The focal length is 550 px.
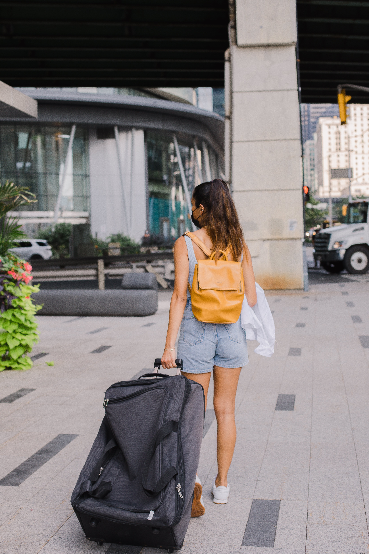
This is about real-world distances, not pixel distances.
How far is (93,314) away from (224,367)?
28.4 ft

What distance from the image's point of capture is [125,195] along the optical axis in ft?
139

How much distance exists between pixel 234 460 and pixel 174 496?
1.47 meters

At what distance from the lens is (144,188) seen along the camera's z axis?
142 ft

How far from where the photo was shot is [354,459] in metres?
3.69

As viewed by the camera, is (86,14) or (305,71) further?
(305,71)

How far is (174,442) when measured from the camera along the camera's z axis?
2.53m

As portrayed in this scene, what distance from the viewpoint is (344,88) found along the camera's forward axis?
2303cm

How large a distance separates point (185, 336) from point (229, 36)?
13771 mm

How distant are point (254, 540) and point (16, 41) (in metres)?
18.1

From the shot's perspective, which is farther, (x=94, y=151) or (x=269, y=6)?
(x=94, y=151)

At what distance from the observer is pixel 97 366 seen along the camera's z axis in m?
6.68

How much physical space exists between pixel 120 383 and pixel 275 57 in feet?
43.7

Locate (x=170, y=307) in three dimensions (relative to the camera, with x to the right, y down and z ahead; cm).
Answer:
(-8, 16, 296)

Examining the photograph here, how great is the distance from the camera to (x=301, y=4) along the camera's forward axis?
16.0 meters

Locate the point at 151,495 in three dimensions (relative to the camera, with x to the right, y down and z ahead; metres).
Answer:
(-0.15, 0.98, 2.44)

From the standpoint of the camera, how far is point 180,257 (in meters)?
2.92

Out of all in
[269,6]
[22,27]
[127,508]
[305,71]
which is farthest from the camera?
[305,71]

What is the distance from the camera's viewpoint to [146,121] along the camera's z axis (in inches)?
1662

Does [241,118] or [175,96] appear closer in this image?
[241,118]

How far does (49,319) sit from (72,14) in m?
9.69

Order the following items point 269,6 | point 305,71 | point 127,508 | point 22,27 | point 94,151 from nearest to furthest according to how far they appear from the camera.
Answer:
point 127,508
point 269,6
point 22,27
point 305,71
point 94,151

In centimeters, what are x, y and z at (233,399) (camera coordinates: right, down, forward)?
(28, 69, 307)
